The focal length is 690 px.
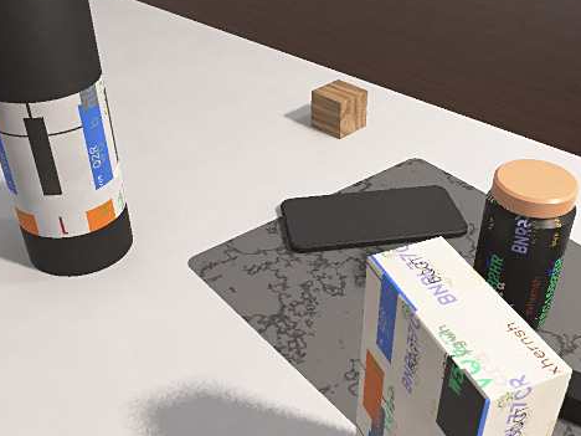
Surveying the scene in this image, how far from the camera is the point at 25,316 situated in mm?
529

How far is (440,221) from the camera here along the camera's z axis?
1.997 ft

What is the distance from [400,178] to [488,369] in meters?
0.439

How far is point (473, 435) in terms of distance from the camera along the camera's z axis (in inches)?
10.20

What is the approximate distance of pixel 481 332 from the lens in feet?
0.900

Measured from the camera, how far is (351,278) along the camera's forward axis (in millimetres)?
559

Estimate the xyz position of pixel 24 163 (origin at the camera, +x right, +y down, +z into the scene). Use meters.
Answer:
(-0.194, -0.040, 0.507)

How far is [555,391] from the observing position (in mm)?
262

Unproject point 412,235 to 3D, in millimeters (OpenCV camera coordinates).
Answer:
(106, 15, 593)

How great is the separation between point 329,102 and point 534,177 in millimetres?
322

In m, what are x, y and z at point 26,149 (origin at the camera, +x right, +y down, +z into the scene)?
(-0.189, -0.049, 0.499)

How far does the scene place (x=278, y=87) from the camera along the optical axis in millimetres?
864

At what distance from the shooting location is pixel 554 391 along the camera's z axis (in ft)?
0.857

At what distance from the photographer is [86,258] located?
1.839ft

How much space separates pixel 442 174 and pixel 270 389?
1.058ft
